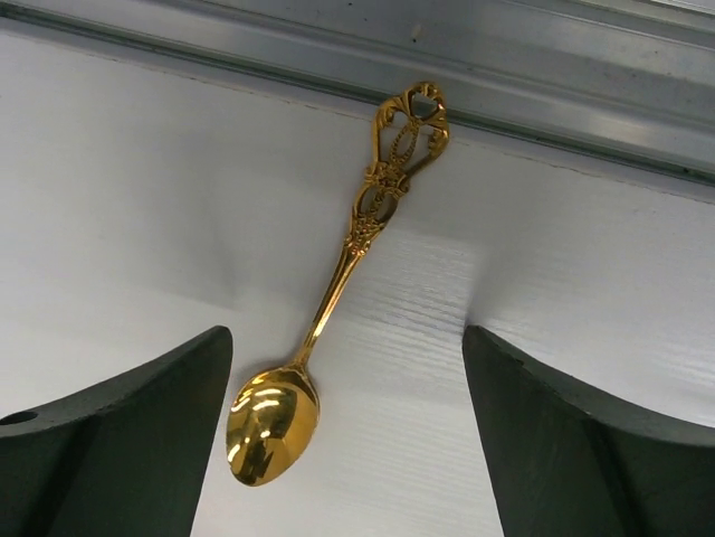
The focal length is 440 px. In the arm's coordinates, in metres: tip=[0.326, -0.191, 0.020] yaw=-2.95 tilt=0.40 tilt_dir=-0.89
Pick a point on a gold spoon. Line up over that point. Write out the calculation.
Gold spoon: pixel (274, 414)
Where the gripper would land: (349, 322)
Error right in the image ≈ -0.027 m
Error up in the image ≈ -0.039 m
Image right, in the arm's axes = (cos(yaw), sin(yaw)) = (cos(-2.95), sin(-2.95)) = (-0.982, -0.190)
Image up, in the arm's axes = (-sin(yaw), cos(yaw)) = (0.190, -0.982)
Move = error right × image right + error up × image up = -0.027 × (-0.982, -0.190) + (-0.039) × (0.190, -0.982) = (0.019, 0.043) m
Target = tip + move = (0.326, -0.191) + (0.019, 0.043) = (0.345, -0.148) m
Length of the move = √(0.019² + 0.043²) = 0.047 m
Lined up to begin with (within 0.02 m)? 0.047 ≥ 0.02, so no
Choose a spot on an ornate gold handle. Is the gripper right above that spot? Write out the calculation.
Ornate gold handle: pixel (388, 176)
Where the gripper would land: (349, 322)
Error right in the image ≈ 0.011 m
Error up in the image ≈ 0.054 m
Image right, in the arm's axes = (cos(yaw), sin(yaw)) = (cos(-2.95), sin(-2.95)) = (-0.982, -0.190)
Image up, in the arm's axes = (-sin(yaw), cos(yaw)) = (0.190, -0.982)
Move = error right × image right + error up × image up = 0.011 × (-0.982, -0.190) + 0.054 × (0.190, -0.982) = (-0.001, -0.055) m
Target = tip + move = (0.326, -0.191) + (-0.001, -0.055) = (0.325, -0.246) m
Length of the move = √((-0.001)² + (-0.055)²) = 0.055 m
Lined up (within 0.02 m)? 0.055 ≥ 0.02, so no
